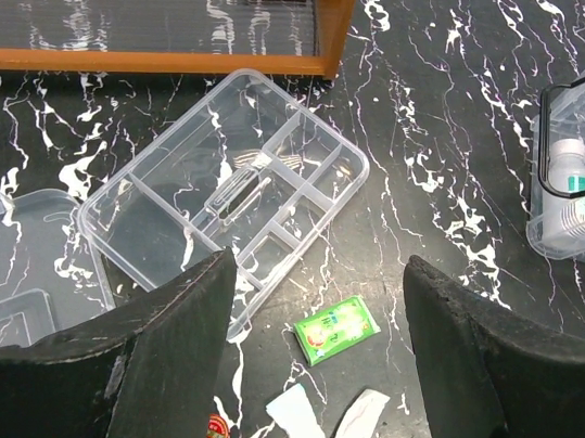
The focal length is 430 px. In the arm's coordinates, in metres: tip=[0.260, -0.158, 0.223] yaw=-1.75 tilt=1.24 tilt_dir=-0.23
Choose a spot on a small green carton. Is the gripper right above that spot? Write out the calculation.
Small green carton: pixel (341, 326)
Where the gripper would land: (281, 326)
Offset right in the picture ≈ 0.045 m
Offset up in the picture ≈ -0.001 m
Picture right, in the arm's axes = (cos(yaw), sin(yaw)) = (cos(-1.75), sin(-1.75)) = (-0.178, -0.984)
Picture up, in the arm's axes = (-sin(yaw), cos(yaw)) = (0.984, -0.178)
Move = offset right * picture right + offset up * picture up = 0.045 * (-0.178, -0.984) + (-0.001) * (0.984, -0.178) = (-0.009, -0.044) m
New position = tip + move = (0.260, -0.158) + (-0.009, -0.044) = (0.251, -0.202) m
Length of the move = sqrt((-0.009)^2 + (-0.044)^2) = 0.045 m
Lined up (within 0.02 m)? 0.045 >= 0.02, so no
